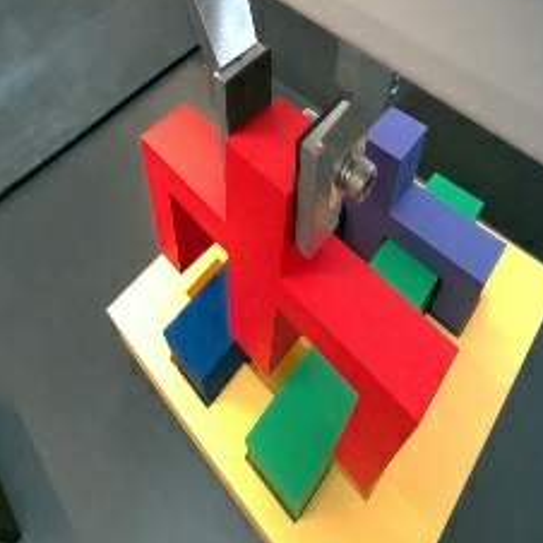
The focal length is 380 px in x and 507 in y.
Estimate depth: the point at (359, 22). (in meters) 0.078
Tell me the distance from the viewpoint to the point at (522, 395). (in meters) 0.285
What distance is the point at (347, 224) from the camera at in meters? 0.281
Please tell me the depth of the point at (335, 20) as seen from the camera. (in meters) 0.082
